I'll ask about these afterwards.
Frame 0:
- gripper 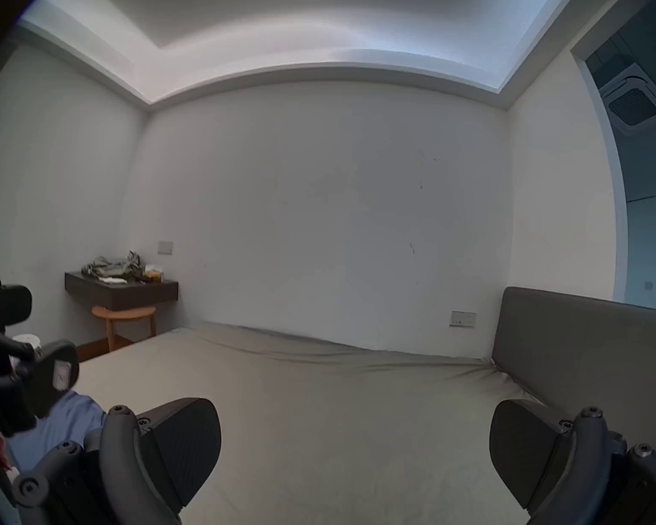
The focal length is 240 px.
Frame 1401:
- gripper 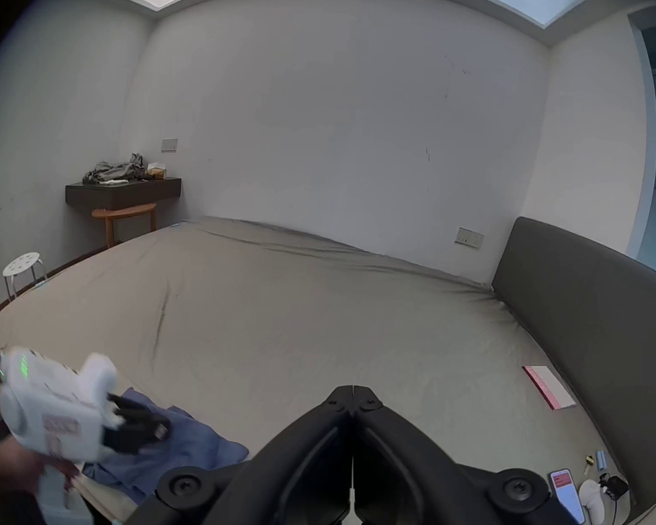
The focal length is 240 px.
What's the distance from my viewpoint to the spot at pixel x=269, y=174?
It's about 1.42 metres away.
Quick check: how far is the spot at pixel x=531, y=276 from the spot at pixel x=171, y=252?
approx 1.69 metres
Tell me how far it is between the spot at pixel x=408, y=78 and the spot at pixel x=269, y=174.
It comes to 1.01 metres.
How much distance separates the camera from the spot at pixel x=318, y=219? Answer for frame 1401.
It's roughly 1.45 metres from the lens.
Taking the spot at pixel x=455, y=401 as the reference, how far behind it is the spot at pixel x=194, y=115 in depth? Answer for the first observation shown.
The spot at pixel x=194, y=115 is 0.90 metres farther back.
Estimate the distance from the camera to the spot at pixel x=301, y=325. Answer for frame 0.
Roughly 1.47 metres.
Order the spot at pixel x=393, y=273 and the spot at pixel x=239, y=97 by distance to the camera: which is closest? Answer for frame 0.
the spot at pixel x=393, y=273
